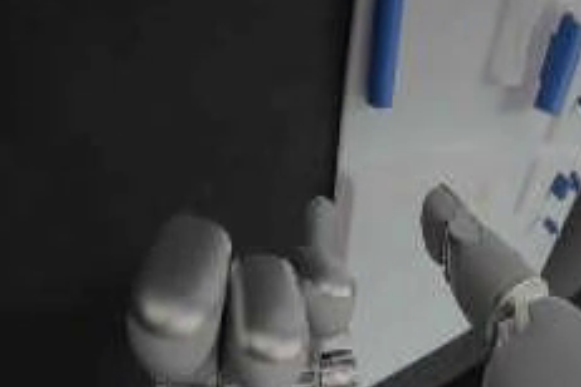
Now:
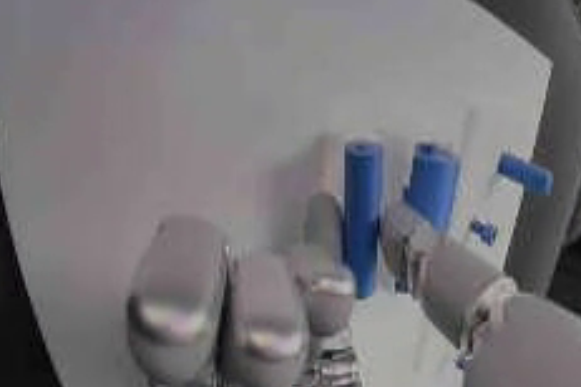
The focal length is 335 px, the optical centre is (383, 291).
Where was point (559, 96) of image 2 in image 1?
out of view
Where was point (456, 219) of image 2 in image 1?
[570, 86]
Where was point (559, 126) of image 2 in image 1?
out of view
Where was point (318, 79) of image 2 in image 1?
out of view
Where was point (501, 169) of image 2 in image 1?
out of view
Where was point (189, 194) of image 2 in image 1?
out of view
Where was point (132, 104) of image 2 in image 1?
out of view
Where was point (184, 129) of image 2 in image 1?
out of view
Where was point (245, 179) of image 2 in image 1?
out of view
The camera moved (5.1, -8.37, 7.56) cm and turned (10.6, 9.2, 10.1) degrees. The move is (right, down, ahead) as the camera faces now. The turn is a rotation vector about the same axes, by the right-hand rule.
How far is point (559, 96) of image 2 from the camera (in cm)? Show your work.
Same point in image 1: out of view, so can't triangulate
Estimated depth ≈ 34.8 cm
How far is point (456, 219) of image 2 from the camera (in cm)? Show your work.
Same point in image 1: (570, 86)
Lens distortion: too large to triangulate
Estimated depth ≈ 24.0 cm
